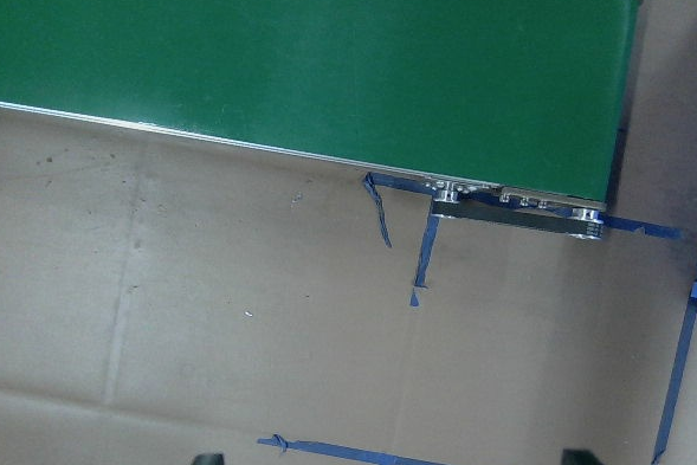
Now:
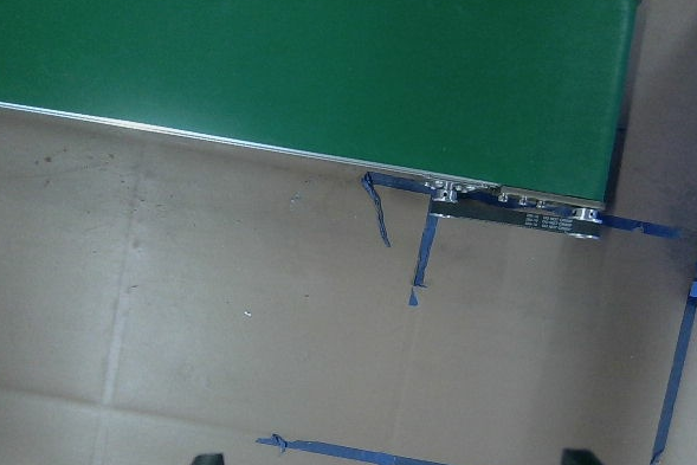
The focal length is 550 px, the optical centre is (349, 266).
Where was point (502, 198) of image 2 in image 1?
[503, 198]
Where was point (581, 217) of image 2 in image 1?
[582, 217]
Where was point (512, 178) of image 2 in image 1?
[514, 178]
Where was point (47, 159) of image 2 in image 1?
[49, 159]
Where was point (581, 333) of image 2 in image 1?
[582, 333]
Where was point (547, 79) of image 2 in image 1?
[548, 80]
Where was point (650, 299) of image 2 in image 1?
[651, 300]
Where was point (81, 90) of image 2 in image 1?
[82, 90]
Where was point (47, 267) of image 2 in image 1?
[48, 268]
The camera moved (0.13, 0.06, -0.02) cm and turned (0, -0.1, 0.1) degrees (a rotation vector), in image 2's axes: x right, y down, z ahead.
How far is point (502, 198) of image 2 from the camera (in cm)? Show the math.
In image 1: (503, 198)
Lens distortion: small
With the camera's turn undone = (503, 198) rotated by (0, 0.1, -0.1) degrees = (504, 198)
Disparity in x = 504 - 502 = 2 px, too small to triangulate
Depth by eye ≈ 40.5 cm
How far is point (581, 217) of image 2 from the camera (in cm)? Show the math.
In image 1: (582, 217)
Lens distortion: small
With the camera's turn undone = (582, 217) rotated by (0, 0.1, -0.1) degrees = (583, 217)
Disparity in x = 583 - 581 = 2 px, too small to triangulate
Depth by eye ≈ 40.3 cm
